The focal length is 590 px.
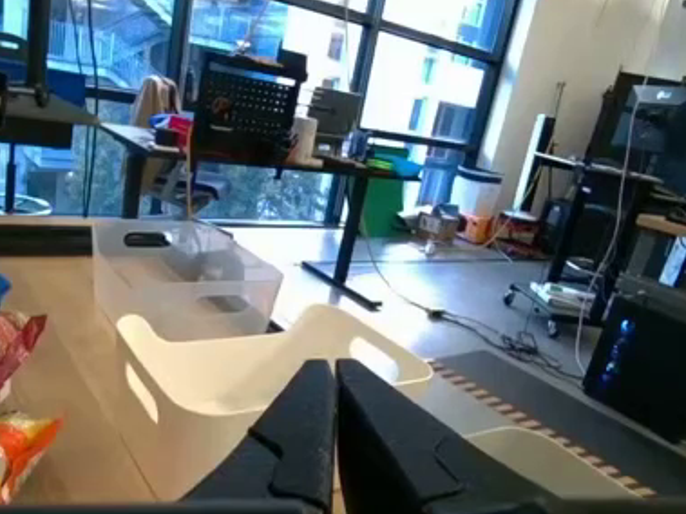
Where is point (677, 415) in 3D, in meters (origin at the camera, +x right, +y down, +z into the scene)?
(1.373, 0.657, 2.528)

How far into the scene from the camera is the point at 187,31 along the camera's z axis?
12.295 ft

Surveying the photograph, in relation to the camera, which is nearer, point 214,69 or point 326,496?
point 326,496

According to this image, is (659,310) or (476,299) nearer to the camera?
(659,310)

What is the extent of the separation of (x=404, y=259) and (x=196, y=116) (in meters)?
2.52

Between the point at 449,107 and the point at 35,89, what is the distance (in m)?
4.65

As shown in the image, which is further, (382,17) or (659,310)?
(382,17)

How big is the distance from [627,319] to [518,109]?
289.6 centimetres

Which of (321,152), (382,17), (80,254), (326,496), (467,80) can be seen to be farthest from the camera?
(467,80)

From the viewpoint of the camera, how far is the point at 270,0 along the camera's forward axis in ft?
13.31

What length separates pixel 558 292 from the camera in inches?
150.21

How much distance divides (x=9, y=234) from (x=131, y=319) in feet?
1.39

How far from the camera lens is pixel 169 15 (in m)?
3.69

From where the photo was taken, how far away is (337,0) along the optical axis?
4.35 metres

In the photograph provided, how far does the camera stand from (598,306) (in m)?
3.58

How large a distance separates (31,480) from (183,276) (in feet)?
1.28

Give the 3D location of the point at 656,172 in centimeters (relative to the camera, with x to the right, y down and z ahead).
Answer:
(172.0, -46.1, 343.8)

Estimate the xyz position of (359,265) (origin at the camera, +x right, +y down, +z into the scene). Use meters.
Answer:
(0.106, 0.061, 4.161)

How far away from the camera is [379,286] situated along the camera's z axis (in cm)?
375.0

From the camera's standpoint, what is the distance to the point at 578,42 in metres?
5.22

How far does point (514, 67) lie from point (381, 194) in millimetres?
1535

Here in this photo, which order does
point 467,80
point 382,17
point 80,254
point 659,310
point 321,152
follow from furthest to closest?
point 467,80, point 382,17, point 321,152, point 659,310, point 80,254

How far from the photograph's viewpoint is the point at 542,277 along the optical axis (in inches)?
189.36
